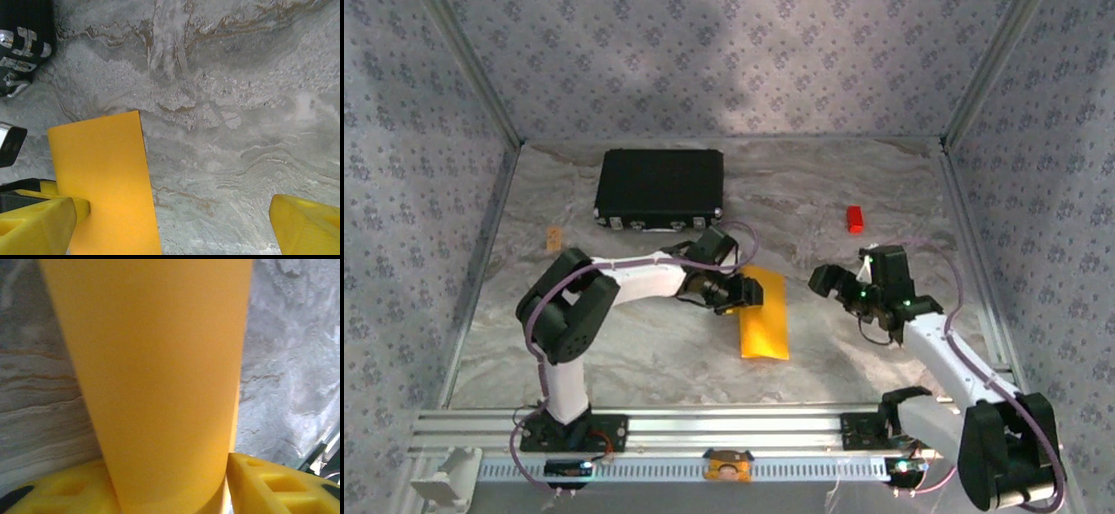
Depth-wise, along the approach, the paper at pixel (101, 181) lies in front of the fingers by 9.3 cm.
In this image, the paper at pixel (101, 181) sits on the gripper's left.
